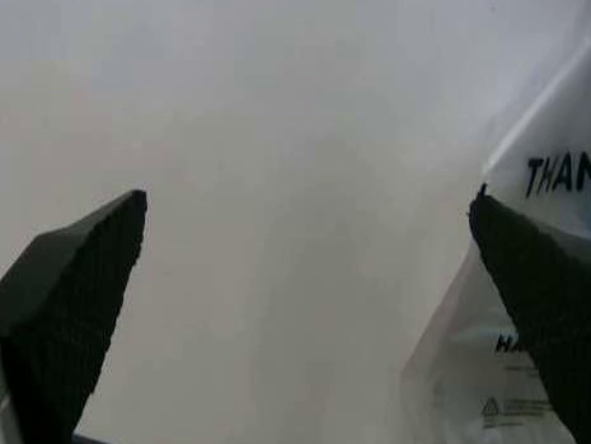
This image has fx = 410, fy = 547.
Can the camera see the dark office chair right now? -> no
